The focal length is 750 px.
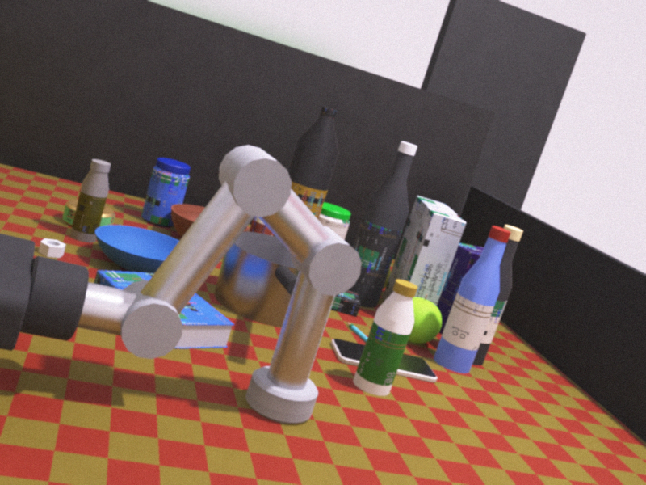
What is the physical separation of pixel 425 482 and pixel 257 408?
0.198 meters

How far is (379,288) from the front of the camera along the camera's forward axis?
1364mm

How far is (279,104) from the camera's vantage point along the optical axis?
1716mm

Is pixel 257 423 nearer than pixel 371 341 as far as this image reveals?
Yes

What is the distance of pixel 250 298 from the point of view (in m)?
1.109

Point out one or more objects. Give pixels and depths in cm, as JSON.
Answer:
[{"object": "bottle", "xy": [387, 340], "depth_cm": 96.9}, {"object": "box", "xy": [427, 249], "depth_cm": 127.0}, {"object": "nut", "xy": [52, 248], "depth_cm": 110.8}]

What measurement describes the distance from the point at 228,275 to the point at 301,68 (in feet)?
2.401

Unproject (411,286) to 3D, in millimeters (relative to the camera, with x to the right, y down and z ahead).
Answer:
(115, 57, 972)

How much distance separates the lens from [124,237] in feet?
4.054

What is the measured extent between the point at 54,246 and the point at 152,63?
0.651 m

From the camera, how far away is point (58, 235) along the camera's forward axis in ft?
4.001

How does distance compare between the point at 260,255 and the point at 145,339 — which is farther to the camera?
the point at 260,255

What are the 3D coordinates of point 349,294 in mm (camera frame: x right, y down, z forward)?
(46, 91, 1316)

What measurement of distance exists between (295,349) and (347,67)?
104.7 centimetres

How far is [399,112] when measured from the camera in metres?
1.787

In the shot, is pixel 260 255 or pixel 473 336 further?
pixel 260 255

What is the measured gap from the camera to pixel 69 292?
70.3 centimetres

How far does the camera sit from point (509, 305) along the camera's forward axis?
5.093ft
